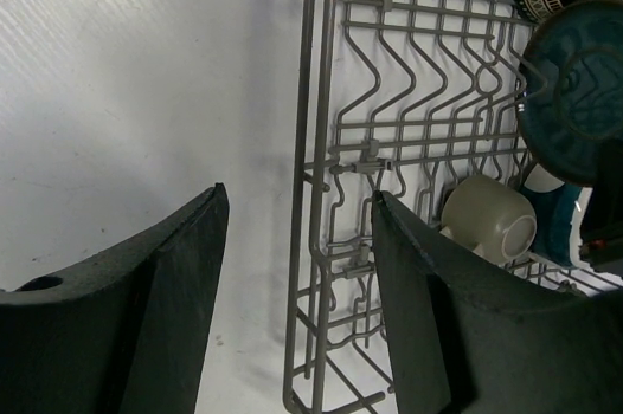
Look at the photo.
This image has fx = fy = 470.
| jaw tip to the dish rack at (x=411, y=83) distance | 23.1 centimetres |
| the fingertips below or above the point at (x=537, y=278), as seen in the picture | above |
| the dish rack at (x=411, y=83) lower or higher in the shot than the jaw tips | higher |
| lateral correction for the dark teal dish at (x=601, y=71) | right by 22.6 centimetres |
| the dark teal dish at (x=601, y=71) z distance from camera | 35.9 centimetres |
